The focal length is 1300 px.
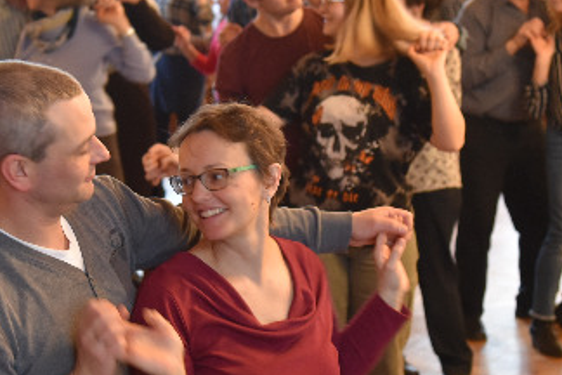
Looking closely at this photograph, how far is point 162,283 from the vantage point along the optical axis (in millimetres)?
2045

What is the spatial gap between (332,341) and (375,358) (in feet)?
0.29

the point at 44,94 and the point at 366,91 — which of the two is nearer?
the point at 44,94

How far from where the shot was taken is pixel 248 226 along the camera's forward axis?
2.12 m

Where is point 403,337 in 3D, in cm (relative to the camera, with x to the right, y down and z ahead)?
(40, 50, 430)

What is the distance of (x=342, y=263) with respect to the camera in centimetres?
380

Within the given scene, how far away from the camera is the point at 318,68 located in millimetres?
3832

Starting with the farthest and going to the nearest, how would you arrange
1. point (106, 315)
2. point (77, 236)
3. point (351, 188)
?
point (351, 188)
point (77, 236)
point (106, 315)

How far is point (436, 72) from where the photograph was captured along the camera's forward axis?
3.76 m

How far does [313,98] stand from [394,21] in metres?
0.33

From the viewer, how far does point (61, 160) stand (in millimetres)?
1823

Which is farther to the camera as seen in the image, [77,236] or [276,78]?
[276,78]

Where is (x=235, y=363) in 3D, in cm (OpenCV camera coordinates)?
(-7, 27, 200)

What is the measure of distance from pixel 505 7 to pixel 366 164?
160cm

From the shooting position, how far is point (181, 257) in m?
2.09

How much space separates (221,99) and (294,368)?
7.60ft

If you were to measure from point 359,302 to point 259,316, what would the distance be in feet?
5.85

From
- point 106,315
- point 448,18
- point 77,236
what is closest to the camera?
point 106,315

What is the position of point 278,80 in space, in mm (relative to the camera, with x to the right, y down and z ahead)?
(-8, -333, 4053)

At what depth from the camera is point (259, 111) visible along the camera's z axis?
2.23 meters

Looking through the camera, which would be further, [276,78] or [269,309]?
[276,78]

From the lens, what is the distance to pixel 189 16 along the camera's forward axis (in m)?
7.00

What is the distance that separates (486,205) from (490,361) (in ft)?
1.97
